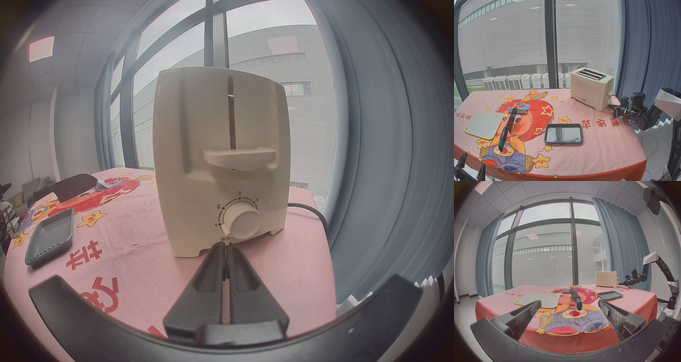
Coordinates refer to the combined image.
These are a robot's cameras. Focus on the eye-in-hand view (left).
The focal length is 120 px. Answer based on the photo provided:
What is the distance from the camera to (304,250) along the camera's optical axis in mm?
100

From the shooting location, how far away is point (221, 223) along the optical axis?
97mm

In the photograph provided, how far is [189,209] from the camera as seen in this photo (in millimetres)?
89

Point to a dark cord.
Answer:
(297, 205)

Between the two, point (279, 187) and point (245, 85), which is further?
point (279, 187)

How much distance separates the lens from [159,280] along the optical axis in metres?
0.075

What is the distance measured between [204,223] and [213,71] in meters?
0.119

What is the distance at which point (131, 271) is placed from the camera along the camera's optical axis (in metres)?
0.078

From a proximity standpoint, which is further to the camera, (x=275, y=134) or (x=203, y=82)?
(x=275, y=134)

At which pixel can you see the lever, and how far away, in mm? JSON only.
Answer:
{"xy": [239, 158], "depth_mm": 71}

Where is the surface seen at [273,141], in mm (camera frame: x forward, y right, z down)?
(102, 42, -35)

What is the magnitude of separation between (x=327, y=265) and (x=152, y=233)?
19.1cm

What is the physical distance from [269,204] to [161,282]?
11.7 cm

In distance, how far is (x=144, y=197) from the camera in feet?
0.785

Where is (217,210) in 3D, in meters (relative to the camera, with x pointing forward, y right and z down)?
(0.093, -0.006, 0.023)

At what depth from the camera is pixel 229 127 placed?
88 millimetres

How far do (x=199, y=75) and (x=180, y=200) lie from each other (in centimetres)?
9.4

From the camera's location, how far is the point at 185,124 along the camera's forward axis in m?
0.074

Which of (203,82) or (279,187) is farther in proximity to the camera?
(279,187)

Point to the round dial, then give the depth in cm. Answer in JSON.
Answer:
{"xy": [241, 222], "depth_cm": 9.0}
